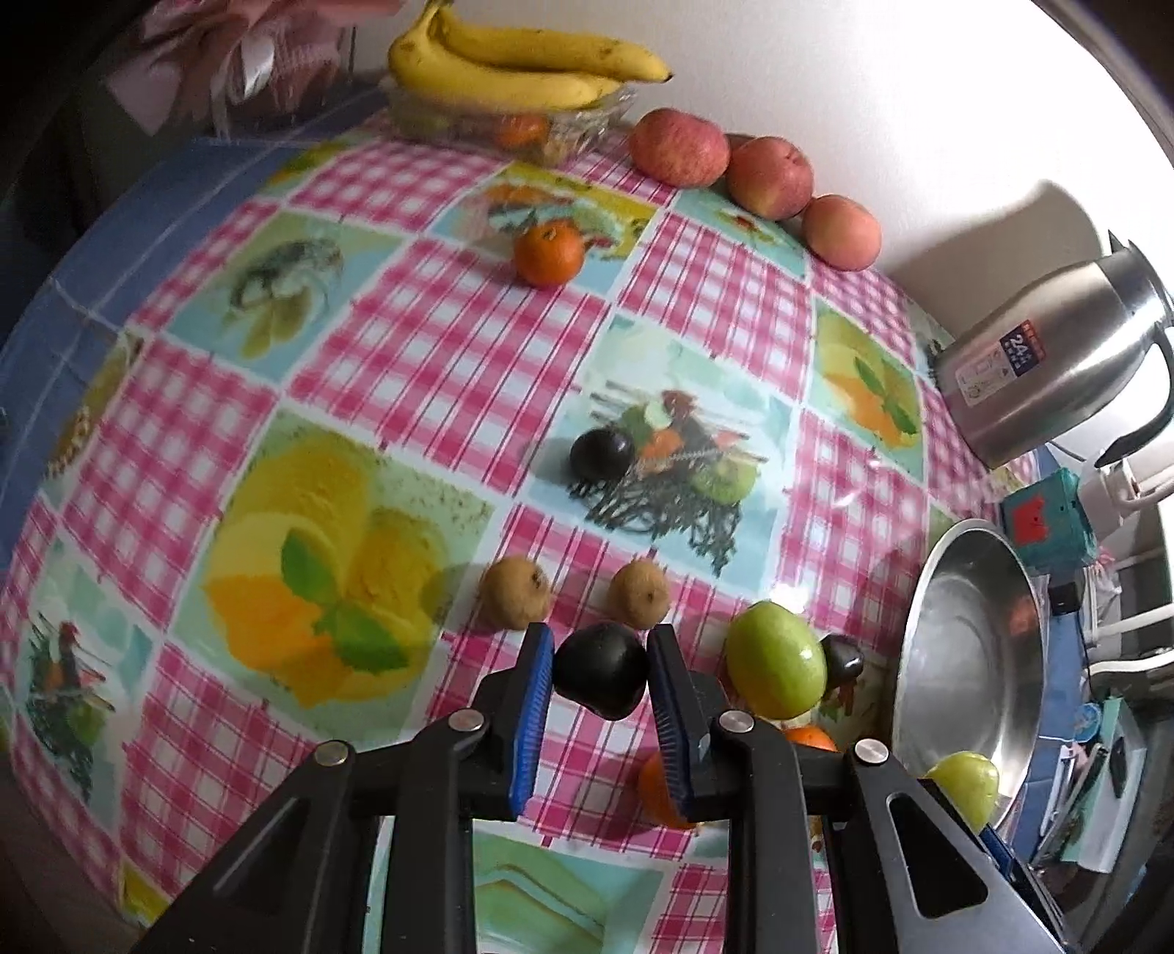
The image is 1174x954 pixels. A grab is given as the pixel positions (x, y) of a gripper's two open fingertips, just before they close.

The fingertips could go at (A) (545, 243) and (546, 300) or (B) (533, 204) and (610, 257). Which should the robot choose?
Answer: A

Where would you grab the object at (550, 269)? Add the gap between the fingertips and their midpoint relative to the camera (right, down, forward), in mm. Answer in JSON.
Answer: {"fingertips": [[472, 281], [612, 261]], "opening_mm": 82, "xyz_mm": [-26, -133, 215]}

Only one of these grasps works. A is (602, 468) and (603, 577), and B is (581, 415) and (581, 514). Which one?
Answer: B

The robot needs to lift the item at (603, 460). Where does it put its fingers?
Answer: [[594, 422], [599, 509]]

